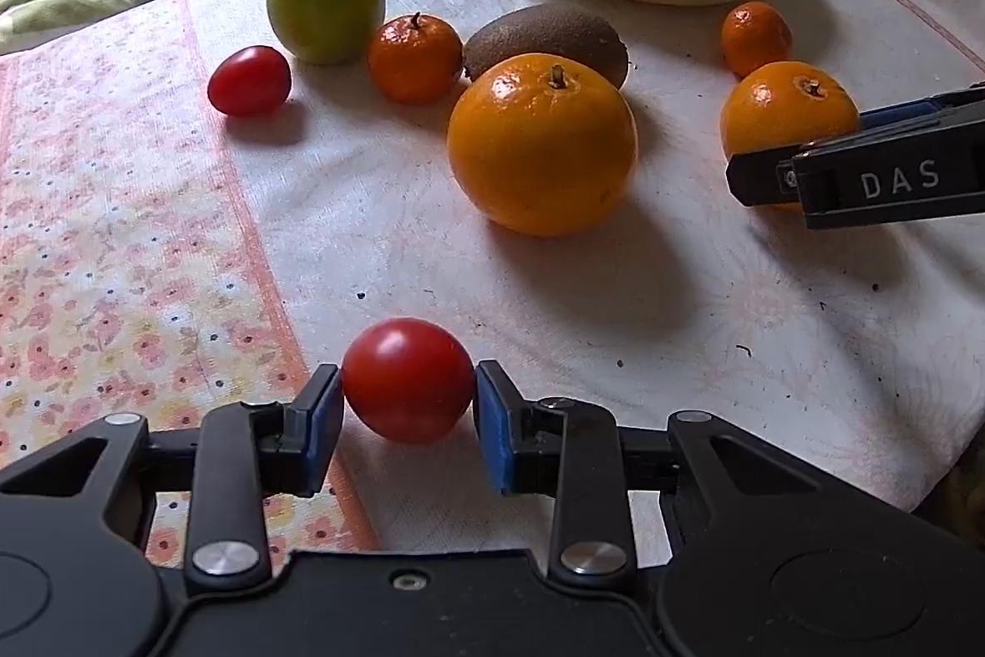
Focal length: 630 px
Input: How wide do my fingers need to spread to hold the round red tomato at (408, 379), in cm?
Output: 3.1 cm.
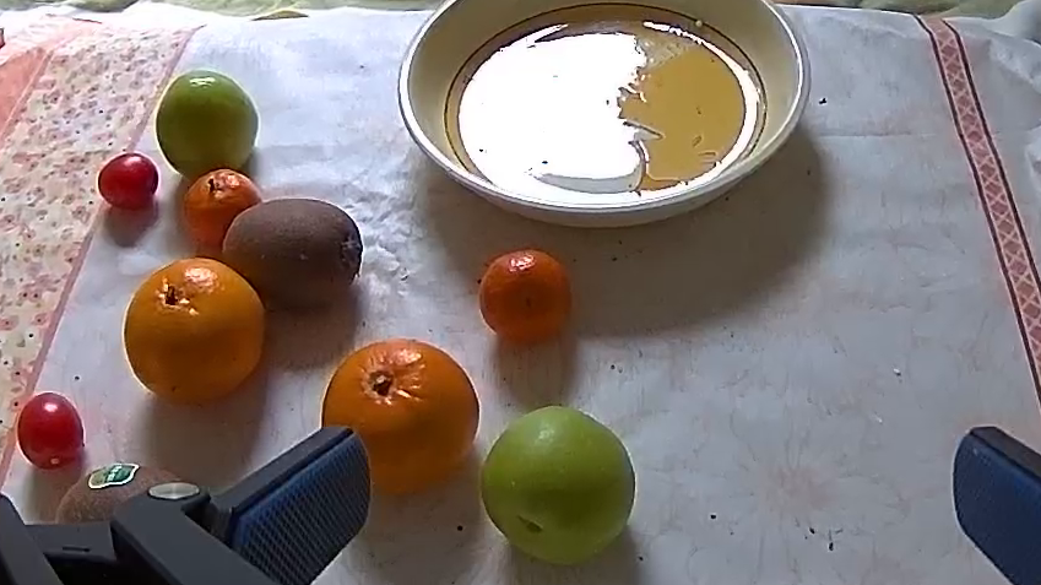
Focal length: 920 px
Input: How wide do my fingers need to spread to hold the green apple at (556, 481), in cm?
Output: 5.1 cm.
